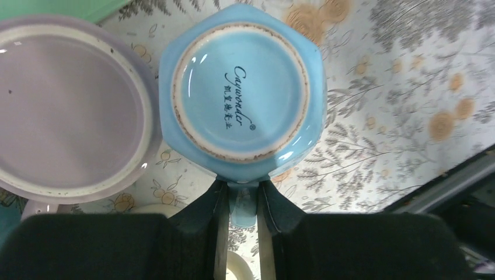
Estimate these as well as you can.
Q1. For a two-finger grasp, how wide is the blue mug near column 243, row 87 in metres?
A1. 0.063

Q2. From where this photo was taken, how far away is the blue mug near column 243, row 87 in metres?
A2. 0.088

